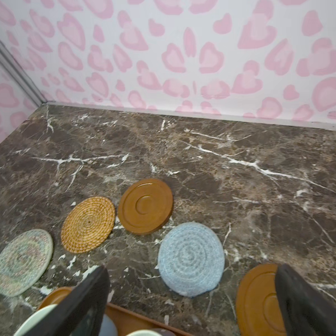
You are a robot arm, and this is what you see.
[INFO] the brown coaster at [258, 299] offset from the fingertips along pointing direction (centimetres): 9.2
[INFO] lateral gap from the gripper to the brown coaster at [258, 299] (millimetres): right: 95
